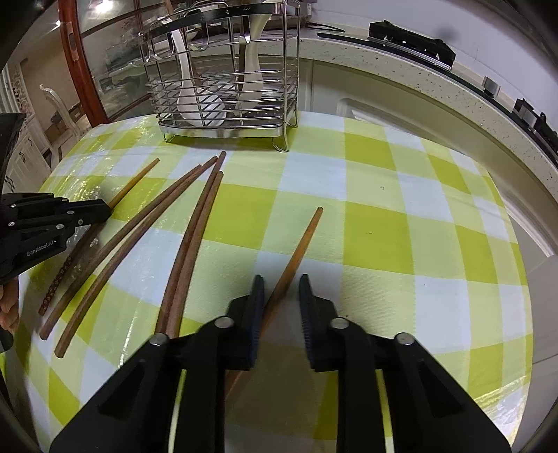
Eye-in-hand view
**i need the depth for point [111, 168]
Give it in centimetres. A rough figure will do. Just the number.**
21

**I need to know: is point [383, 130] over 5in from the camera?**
yes

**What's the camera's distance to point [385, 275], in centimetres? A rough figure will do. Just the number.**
13

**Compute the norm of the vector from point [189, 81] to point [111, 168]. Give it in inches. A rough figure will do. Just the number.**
6

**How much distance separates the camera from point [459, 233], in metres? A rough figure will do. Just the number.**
0.15

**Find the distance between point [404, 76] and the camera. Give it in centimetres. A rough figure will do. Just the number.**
21

